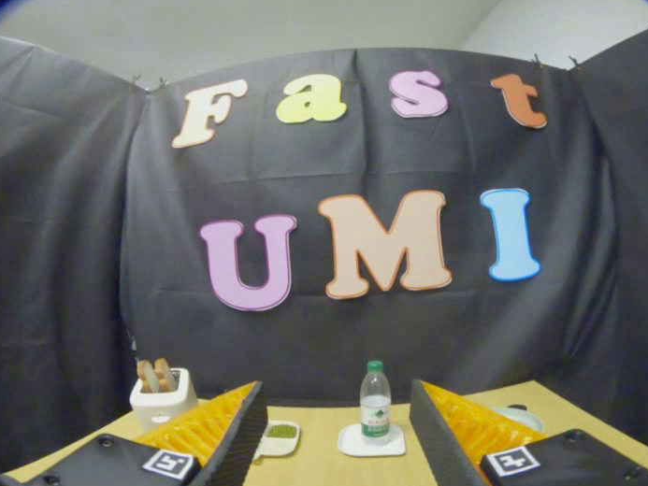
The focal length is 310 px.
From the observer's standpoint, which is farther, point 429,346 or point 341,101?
point 341,101

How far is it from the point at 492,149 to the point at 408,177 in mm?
291

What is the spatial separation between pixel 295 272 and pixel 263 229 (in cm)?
17.4

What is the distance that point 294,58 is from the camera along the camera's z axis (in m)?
0.973

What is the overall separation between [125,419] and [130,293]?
525 mm

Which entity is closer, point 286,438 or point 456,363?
point 286,438

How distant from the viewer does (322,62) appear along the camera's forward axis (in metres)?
0.947

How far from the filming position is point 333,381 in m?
0.781

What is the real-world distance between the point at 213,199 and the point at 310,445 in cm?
83.2

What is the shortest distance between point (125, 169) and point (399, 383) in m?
1.329

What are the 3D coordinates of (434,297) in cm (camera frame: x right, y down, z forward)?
(29.3, 16.5, 76.7)

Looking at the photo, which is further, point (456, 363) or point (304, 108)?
point (304, 108)

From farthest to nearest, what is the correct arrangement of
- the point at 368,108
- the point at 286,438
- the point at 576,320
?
the point at 368,108 → the point at 576,320 → the point at 286,438

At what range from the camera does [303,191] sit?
2.877ft

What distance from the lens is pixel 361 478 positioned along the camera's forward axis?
0.383m

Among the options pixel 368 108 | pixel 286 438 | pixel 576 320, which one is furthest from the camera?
pixel 368 108

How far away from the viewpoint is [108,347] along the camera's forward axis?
840 mm

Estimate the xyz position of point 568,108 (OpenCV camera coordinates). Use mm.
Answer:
(817, -562, 698)

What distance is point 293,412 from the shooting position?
686mm

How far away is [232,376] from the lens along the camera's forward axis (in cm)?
83.0

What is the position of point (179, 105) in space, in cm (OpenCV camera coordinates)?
(-60.3, -66.1, 104.3)

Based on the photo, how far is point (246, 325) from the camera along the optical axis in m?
0.845

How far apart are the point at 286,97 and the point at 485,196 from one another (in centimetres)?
74.8
